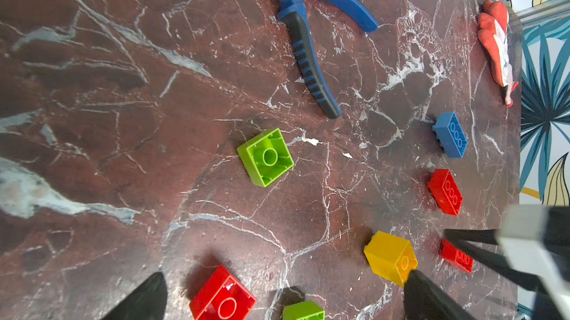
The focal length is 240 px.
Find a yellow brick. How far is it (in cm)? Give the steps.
Position in the image: (392, 257)
Edge pixels: (381, 277), (400, 237)
Size in pixels = √((400 - 381)² + (277 - 237)²) = 44 px
Actual size ≈ 4.7 cm
Distance from the camera = focal length × actual size / size in pixels = 240 × 4.7 / 44 = 25.6 cm
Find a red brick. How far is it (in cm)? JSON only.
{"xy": [222, 304], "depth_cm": 17.0}
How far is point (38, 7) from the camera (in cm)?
13.2
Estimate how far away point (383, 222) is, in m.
0.300
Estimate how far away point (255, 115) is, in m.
0.205
